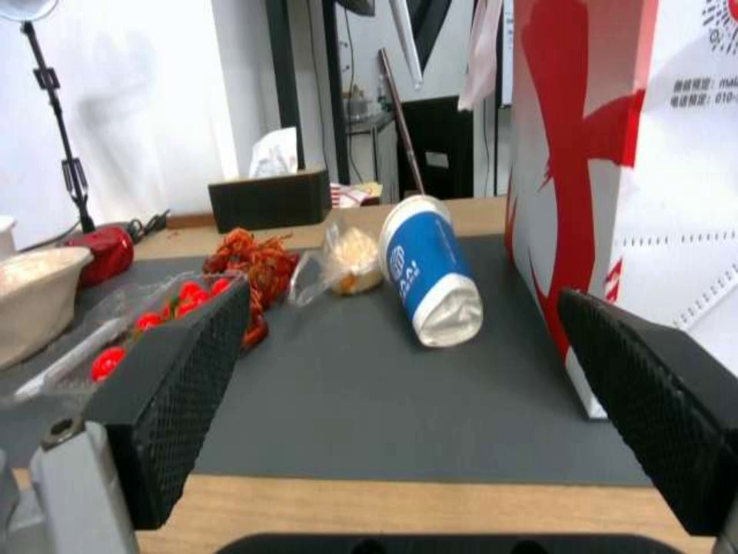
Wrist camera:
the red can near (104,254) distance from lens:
0.597 m
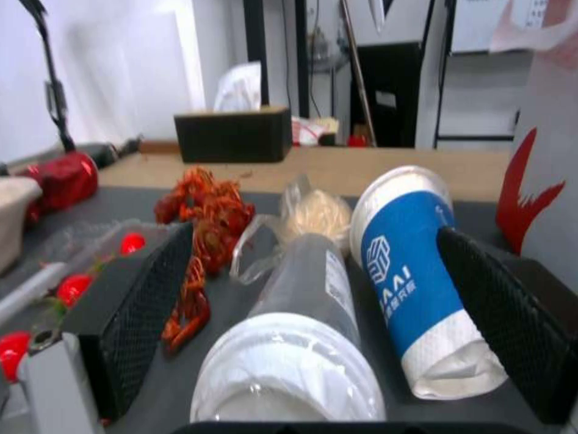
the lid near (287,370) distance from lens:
0.111 m
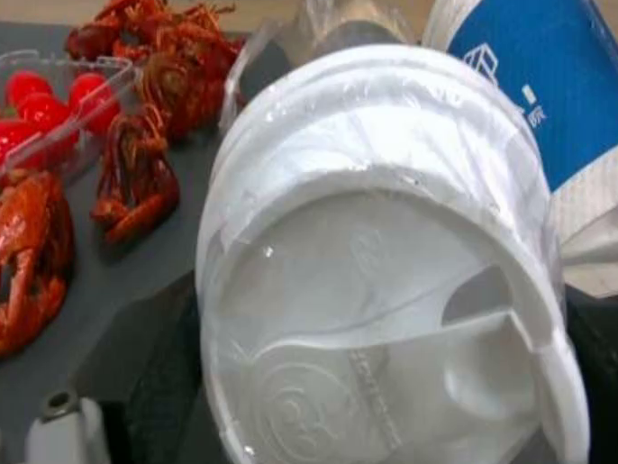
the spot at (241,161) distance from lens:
0.098 m
